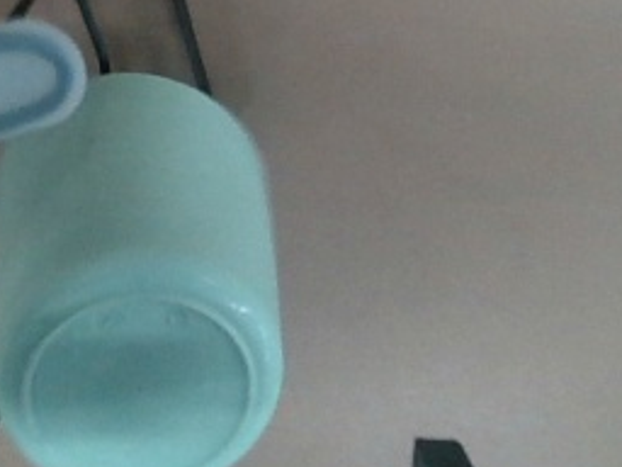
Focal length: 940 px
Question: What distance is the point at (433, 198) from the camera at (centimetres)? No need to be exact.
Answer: 35 cm.

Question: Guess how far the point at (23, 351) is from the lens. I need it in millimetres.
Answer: 205 mm.

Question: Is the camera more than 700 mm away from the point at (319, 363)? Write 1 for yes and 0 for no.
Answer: 0

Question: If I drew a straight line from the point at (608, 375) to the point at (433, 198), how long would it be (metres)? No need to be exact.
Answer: 0.12 m.

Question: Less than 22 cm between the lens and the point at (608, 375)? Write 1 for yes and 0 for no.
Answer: 0

